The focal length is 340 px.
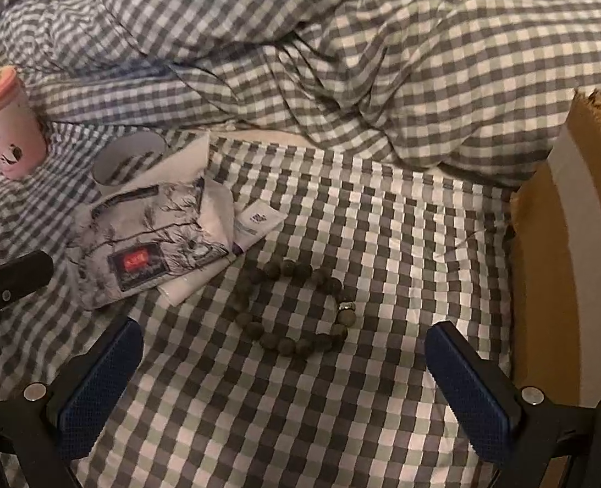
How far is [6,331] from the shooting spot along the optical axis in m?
0.195

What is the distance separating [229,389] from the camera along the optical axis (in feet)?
0.623

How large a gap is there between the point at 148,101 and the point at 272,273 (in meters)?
0.248

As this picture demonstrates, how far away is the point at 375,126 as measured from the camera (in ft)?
1.004

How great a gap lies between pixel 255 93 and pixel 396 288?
0.231m

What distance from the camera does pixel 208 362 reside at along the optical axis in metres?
0.201

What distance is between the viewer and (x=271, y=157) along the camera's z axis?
30.9 centimetres

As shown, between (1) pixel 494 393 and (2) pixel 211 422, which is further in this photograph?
(2) pixel 211 422

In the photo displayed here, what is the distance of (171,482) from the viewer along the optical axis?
153mm

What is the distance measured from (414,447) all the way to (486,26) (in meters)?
0.292

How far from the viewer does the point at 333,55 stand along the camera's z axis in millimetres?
258

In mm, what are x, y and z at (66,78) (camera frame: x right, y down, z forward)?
(-311, -216, 332)

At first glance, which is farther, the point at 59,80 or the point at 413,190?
the point at 59,80

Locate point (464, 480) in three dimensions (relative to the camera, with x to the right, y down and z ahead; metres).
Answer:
(0.096, 0.137, 0.144)

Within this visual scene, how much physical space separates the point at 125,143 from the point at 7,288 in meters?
0.245

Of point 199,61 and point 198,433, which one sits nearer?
point 198,433

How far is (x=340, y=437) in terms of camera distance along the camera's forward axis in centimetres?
17.1
